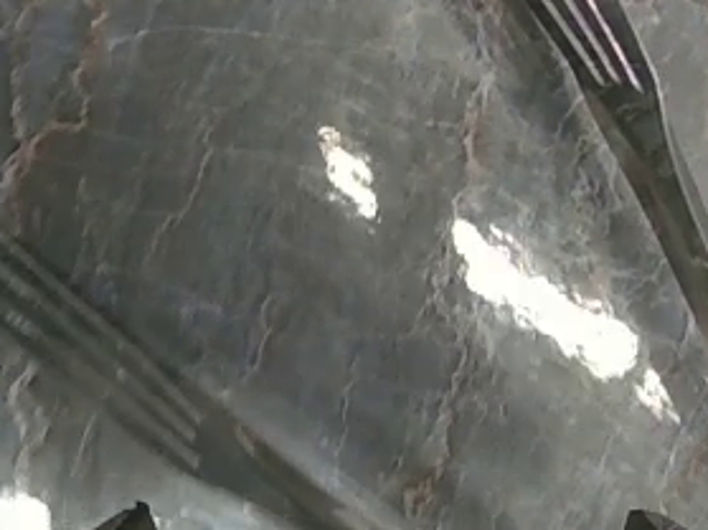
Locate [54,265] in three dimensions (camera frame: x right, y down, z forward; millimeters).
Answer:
(-47, 0, 158)

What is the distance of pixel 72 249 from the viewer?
158mm

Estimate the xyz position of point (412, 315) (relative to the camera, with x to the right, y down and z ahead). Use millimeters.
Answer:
(10, 9, 167)

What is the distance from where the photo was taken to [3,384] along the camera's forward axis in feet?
0.527

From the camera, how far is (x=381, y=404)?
0.169m

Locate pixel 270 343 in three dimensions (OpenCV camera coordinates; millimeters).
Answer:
(-14, 13, 165)

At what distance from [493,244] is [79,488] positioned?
80 mm

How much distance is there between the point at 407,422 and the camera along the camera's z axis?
0.170 meters

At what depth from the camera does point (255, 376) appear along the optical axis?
16.6cm

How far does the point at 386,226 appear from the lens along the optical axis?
6.46 inches

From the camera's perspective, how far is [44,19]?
15.3cm

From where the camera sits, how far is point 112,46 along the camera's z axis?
0.507 feet

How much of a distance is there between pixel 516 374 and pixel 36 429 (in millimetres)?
81

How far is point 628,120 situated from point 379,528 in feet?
0.269

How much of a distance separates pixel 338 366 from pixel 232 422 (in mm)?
20

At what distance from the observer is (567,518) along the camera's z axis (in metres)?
0.177

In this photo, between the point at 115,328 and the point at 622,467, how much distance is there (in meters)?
0.093

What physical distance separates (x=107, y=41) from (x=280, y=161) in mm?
31
